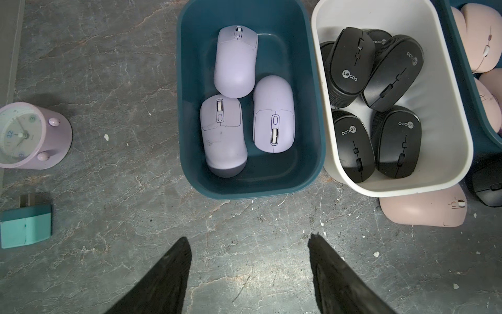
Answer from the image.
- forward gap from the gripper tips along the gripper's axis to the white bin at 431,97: 17.4cm
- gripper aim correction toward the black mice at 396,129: right: 19.6cm and up: 0.5cm
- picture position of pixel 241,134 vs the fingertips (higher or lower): higher
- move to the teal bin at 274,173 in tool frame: right: 3.5cm, down: 5.5cm and forward: 15.0cm
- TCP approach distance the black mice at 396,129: 16.0cm
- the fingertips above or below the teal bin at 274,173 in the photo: below
